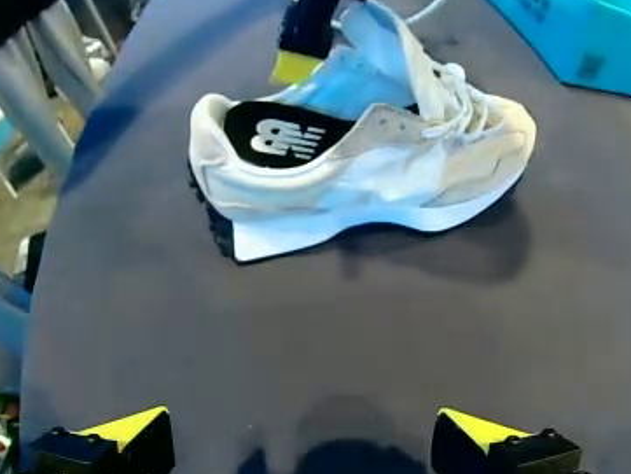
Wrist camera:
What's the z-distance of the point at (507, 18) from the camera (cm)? 46.8 cm
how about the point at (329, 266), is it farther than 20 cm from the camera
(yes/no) yes
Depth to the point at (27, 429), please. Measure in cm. 22.7 cm
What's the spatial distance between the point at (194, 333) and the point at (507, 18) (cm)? 63.3 cm
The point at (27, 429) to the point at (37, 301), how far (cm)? 13.0 cm
